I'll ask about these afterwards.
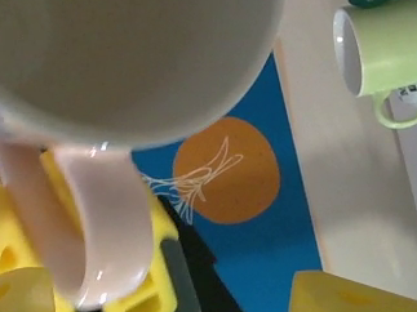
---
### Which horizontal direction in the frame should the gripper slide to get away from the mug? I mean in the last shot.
left

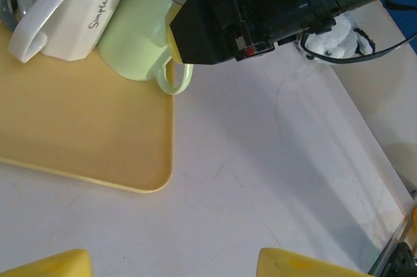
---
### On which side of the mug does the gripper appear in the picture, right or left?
right

